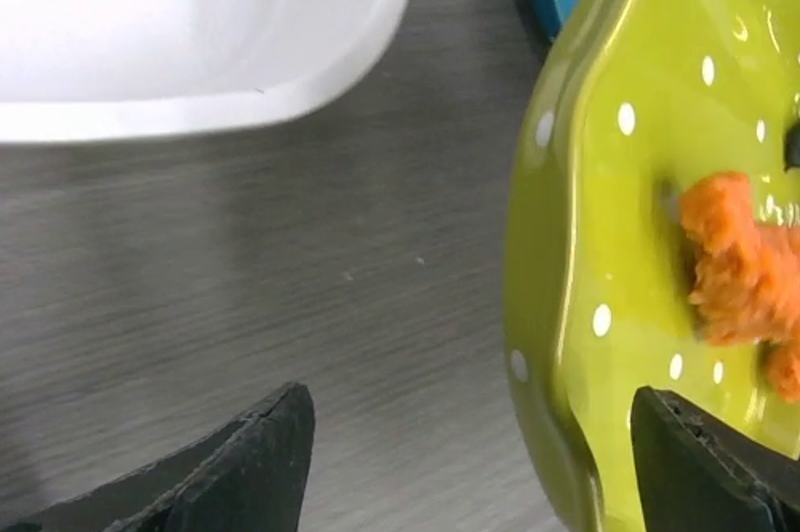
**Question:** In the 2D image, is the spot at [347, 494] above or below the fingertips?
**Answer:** below

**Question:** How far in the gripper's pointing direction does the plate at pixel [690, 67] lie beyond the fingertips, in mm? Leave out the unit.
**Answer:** 95

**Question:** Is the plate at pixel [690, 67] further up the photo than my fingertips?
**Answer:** yes

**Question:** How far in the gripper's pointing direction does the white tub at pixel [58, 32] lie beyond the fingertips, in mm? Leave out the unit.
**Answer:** 123

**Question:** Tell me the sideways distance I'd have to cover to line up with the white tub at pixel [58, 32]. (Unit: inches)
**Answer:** left by 5.2

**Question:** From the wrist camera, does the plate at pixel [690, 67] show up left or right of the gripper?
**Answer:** right

